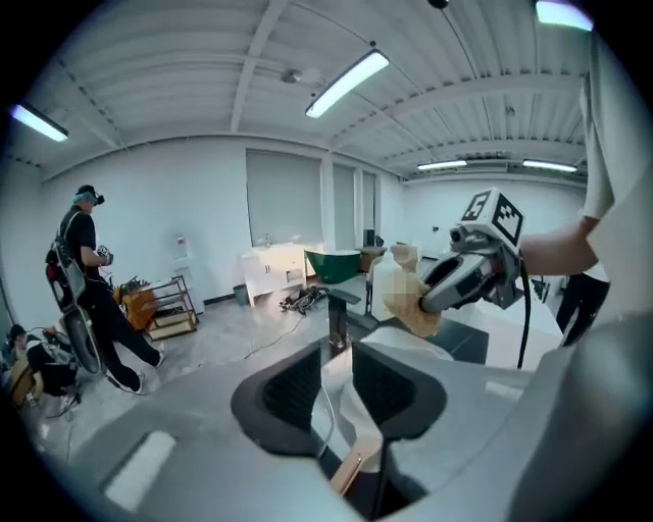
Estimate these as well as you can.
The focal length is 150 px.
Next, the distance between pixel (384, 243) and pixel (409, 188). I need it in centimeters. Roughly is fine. Approx. 205 cm.
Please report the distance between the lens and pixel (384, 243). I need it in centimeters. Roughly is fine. Approx. 432 cm.
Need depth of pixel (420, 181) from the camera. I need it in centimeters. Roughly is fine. Approx. 379 cm.
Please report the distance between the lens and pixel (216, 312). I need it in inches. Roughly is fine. Approx. 76 in.
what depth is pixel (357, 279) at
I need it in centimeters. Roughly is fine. Approx. 302 cm.
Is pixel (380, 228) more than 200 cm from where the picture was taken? Yes.
